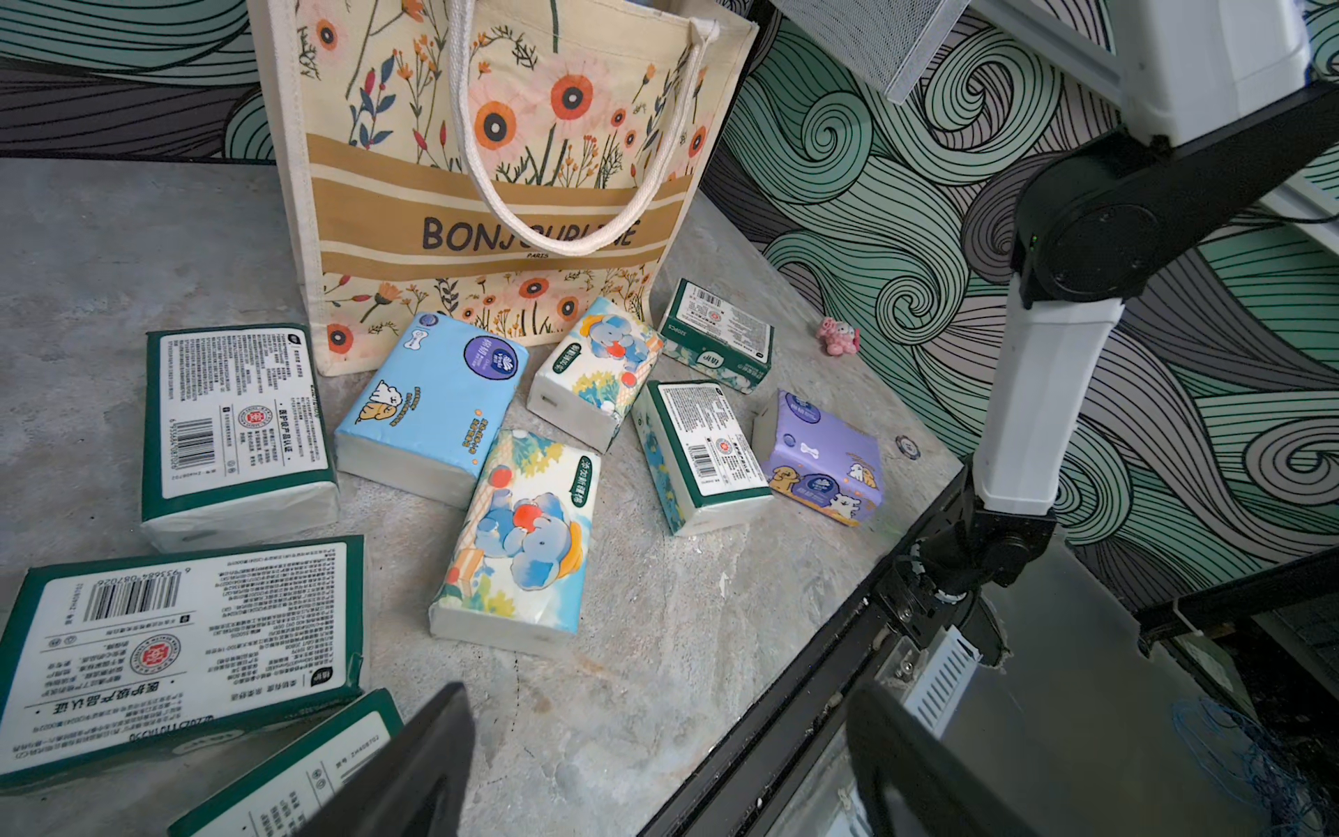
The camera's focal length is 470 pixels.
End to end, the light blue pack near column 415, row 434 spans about 13.9 centimeters.
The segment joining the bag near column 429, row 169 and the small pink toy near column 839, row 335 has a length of 60.4 centimeters.
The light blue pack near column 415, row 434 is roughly 9.8 centimeters across.
